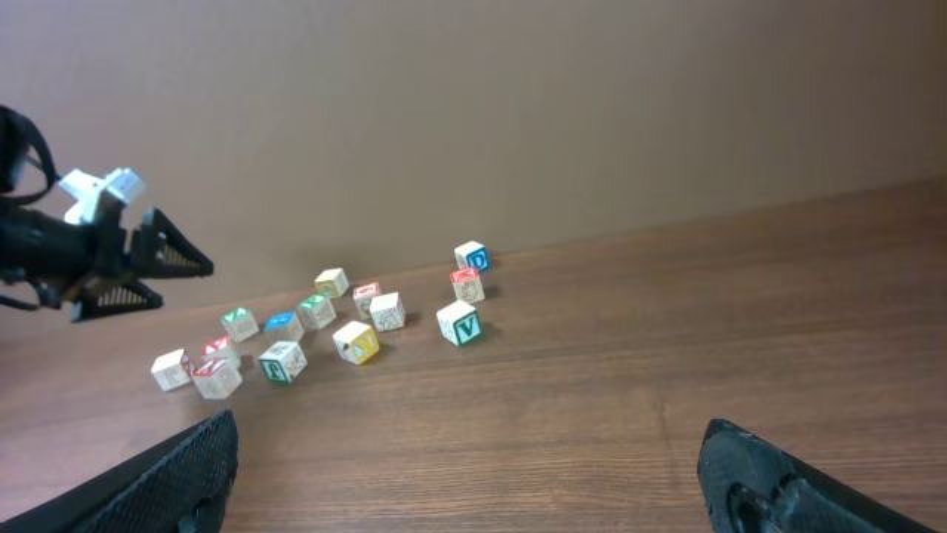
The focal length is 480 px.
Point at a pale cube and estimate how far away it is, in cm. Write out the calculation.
Location: (284, 361)
Edge pixels: (266, 376), (300, 347)
Apparent span = √((300 − 266)² + (376 − 347)²) = 45 px
Real span ≈ 4.3 cm
Distance from the camera = focal length × real span ÷ apparent span = 480 × 4.3 ÷ 45 = 45.9 cm
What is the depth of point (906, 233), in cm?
42.7
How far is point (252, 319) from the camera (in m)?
0.590
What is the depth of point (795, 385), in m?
0.312
